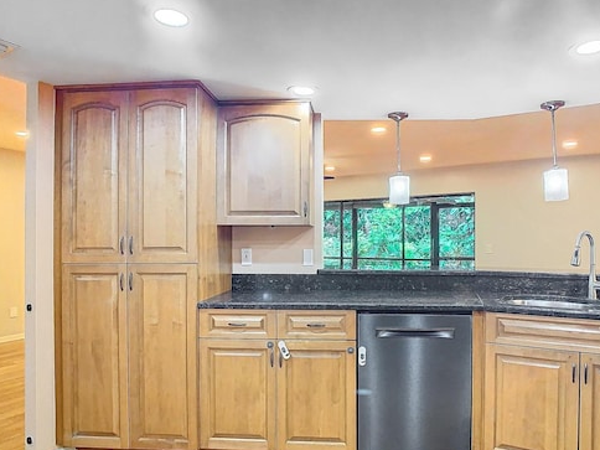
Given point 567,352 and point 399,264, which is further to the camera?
point 399,264

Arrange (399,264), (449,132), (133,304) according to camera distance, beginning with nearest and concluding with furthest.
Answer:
1. (133,304)
2. (449,132)
3. (399,264)

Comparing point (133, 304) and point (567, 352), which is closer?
point (567, 352)

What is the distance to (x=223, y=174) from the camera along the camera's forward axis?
2770mm

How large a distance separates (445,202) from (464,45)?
16.1ft

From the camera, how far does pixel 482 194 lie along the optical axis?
6224 millimetres

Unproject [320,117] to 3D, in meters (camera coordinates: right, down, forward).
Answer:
(0.15, -0.74, 3.05)

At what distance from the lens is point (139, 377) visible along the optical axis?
96.3 inches

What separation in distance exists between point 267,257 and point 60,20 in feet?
5.76

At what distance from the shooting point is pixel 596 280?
248cm

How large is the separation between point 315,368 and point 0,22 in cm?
211

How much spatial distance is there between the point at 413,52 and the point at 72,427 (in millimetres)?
2690

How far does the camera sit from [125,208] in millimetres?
2524

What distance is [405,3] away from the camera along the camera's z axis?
1.64m

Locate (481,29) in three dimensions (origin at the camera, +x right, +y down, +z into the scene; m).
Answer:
(0.76, -0.81, 1.81)

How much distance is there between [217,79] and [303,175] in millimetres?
726

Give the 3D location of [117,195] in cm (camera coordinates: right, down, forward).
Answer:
(-102, -16, 254)

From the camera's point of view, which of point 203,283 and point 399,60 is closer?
point 399,60

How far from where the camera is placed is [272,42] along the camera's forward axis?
2.01m

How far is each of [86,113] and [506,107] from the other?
2.55m

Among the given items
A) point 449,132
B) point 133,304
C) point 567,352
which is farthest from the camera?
point 449,132

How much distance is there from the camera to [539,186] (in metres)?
5.71

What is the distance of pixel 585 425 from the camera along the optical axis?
1.95 meters
